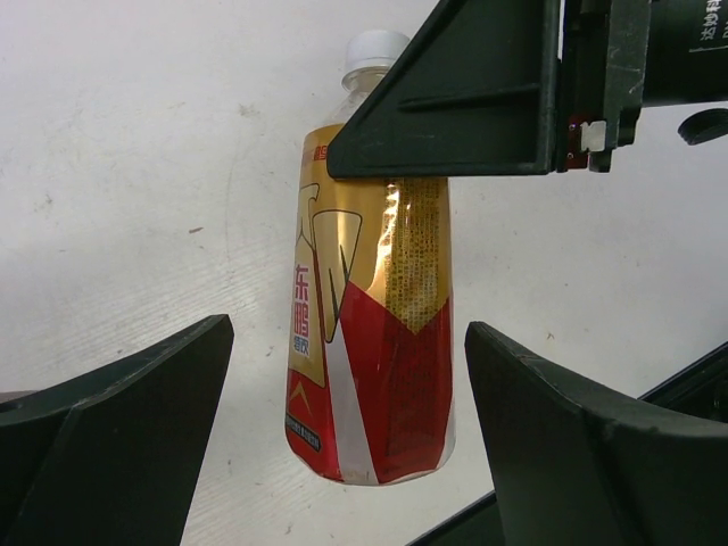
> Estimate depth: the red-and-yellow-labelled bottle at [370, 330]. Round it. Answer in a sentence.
The distance from the camera to the red-and-yellow-labelled bottle at [370, 330] is 0.16m.
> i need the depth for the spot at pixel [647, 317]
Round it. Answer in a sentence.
From where the picture was taken, the spot at pixel [647, 317] is about 0.51m away.
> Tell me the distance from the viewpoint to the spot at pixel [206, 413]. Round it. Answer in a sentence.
The depth at the spot at pixel [206, 413] is 0.13m.
